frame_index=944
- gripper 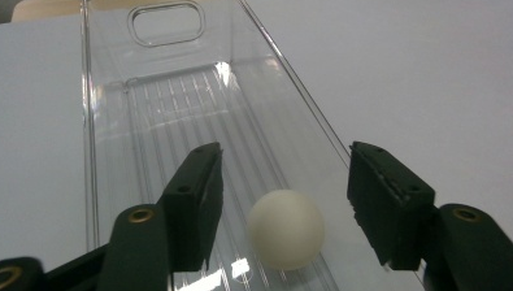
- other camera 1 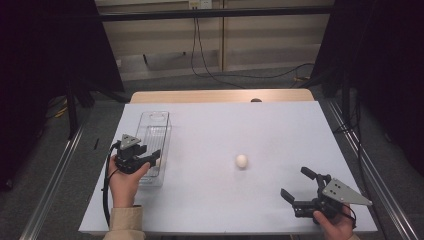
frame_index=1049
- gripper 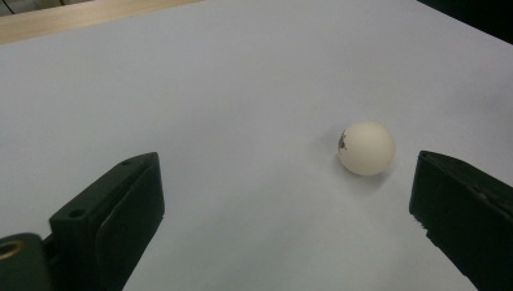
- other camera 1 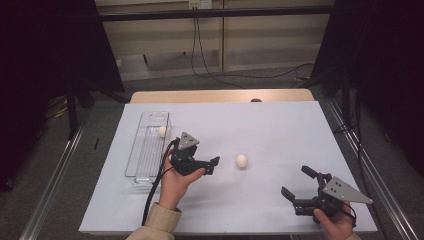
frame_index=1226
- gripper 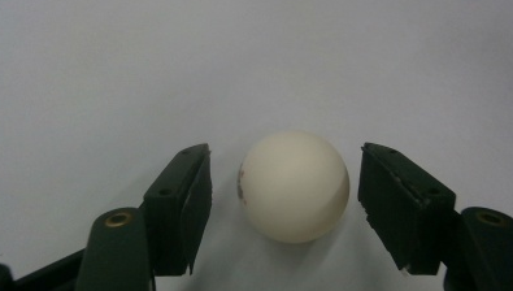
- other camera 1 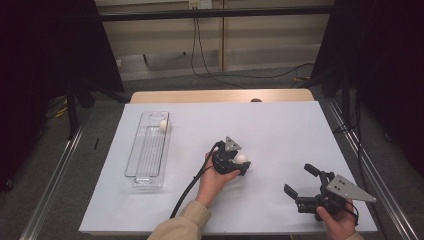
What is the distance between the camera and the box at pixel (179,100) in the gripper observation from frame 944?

The camera is 23.1 cm from the box at pixel (179,100) in the gripper observation from frame 944.

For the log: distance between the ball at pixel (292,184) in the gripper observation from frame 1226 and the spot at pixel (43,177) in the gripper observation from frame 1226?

Around 10.7 cm.

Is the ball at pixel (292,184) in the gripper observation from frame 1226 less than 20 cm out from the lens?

Yes.

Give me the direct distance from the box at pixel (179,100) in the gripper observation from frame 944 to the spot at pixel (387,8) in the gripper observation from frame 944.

approx 27.2 cm

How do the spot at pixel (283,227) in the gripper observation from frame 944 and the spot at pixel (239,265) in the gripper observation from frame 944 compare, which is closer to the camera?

The spot at pixel (283,227) in the gripper observation from frame 944 is nearer the lens.

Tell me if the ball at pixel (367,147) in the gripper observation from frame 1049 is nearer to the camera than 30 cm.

Yes.

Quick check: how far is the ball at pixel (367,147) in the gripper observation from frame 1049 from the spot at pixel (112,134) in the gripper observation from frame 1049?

It's about 18.7 cm.

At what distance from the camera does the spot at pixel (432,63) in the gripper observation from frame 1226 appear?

Estimated at 18.1 cm.

